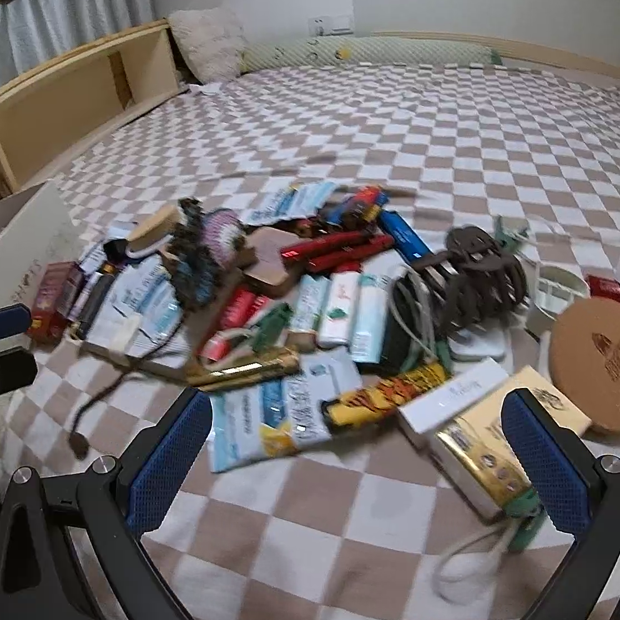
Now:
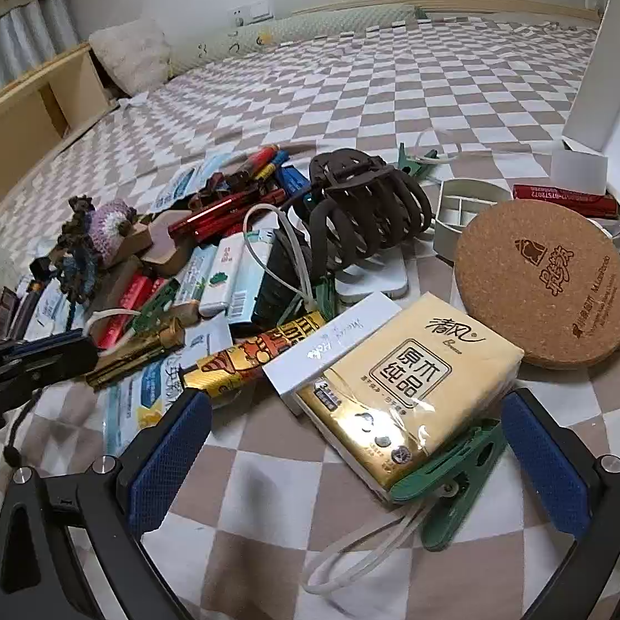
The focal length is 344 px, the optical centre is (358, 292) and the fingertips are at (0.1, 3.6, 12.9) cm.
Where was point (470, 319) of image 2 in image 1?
[558, 392]
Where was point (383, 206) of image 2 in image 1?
[499, 286]
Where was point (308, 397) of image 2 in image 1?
[446, 439]
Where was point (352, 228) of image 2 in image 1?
[475, 302]
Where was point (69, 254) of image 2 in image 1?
[181, 259]
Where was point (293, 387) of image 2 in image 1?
[430, 429]
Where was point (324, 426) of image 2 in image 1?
[456, 461]
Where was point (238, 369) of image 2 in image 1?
[379, 407]
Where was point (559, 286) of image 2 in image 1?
[616, 373]
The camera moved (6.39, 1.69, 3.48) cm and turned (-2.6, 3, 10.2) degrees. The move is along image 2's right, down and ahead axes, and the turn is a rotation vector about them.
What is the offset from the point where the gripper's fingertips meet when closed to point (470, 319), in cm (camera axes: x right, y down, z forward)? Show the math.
Same point in image 1: (558, 392)
Lens distortion: too large to triangulate
Estimated depth ≈ 13.2 cm
Right of the camera ≈ 4.5 cm
Down from the camera ≈ 1.1 cm
From the fingertips = (right, down, depth) - fingertips = (4.5, 1.1, 13.2) - (0.1, 3.6, 12.9) = (4.4, -2.5, 0.3) cm
Is that point where the fingertips would close? no
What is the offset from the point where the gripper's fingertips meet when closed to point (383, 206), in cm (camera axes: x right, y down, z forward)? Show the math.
Same point in image 1: (499, 286)
Lens distortion: too large to triangulate
Estimated depth ≈ 17.8 cm
Right of the camera ≈ 1.3 cm
Down from the camera ≈ -4.6 cm
From the fingertips = (right, down, depth) - fingertips = (1.3, -4.6, 17.8) - (0.1, 3.6, 12.9) = (1.2, -8.2, 4.9) cm
Is that point where the fingertips would close? no
